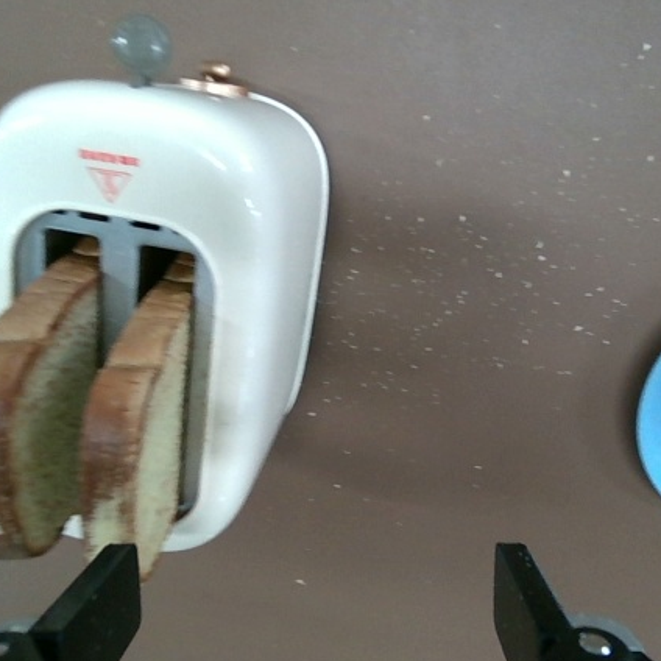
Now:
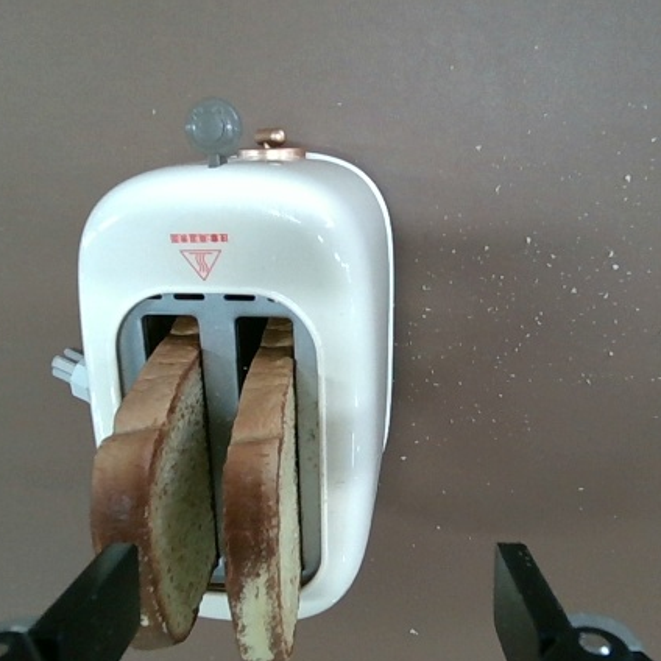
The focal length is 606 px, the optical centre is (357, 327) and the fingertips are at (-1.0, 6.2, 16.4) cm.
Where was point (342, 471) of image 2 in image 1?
[228, 414]
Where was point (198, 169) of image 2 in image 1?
[119, 87]
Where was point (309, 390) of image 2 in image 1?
[205, 329]
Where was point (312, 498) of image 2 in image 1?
[197, 435]
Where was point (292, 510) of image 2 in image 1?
[171, 443]
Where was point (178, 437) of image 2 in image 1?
[59, 355]
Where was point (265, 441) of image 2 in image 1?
[139, 370]
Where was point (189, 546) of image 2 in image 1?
[60, 464]
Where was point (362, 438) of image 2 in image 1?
[254, 385]
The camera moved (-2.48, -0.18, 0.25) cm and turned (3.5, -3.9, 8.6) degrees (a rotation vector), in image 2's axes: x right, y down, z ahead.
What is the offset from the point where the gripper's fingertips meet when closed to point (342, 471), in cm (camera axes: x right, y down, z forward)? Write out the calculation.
In image 1: (228, 414)
Lens distortion: small
Without the rotation = (228, 414) rotated by (-3.5, 3.9, -8.6) degrees = (286, 466)
Disparity in x = 286 - 342 = -56 px
Pixels from centre = 286 - 357 = -71 px
Depth = (focal length * move right - pixels from centre * move ahead) / disparity = (606 * (-2.48) - (-71) * 0.25) / (-56) = (-1502.88 - (-17.75)) / (-56) = -1485.13 / (-56) = 26.5 cm
Right of the camera = (x - centre x) * depth / focal length = (342 - 357) * 26.5 / 606 = -0.7 cm
Down from the camera = (y - centre y) * depth / focal length = (471 - 327) * 26.5 / 606 = 6.3 cm
From the fingertips = (right, down, depth) - fingertips = (-0.7, 6.3, 26.5) - (-1.0, 6.2, 16.4) = (0.3, 0.1, 10.1) cm
Between the fingers? no
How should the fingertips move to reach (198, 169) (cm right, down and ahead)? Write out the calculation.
In image 1: (119, 87)
Lens distortion: small
Without the rotation = (119, 87) rotated by (-3.5, 3.9, -8.6) degrees = (141, 167)
Disparity in x = 141 - 198 = -57 px
Pixels from centre = 141 - 357 = -216 px
Depth = (focal length * move right - pixels from centre * move ahead) / disparity = (606 * (-2.48) - (-216) * 0.25) / (-57) = (-1502.88 - (-54)) / (-57) = -1448.88 / (-57) = 25.4 cm
Right of the camera = (x - centre x) * depth / focal length = (198 - 357) * 25.4 / 606 = -6.7 cm
Down from the camera = (y - centre y) * depth / focal length = (169 - 327) * 25.4 / 606 = -6.6 cm
From the fingertips = (right, down, depth) - fingertips = (-6.7, -6.6, 25.4) - (-1.0, 6.2, 16.4) = (-5.7, -12.8, 9.0) cm
Between the fingers? no
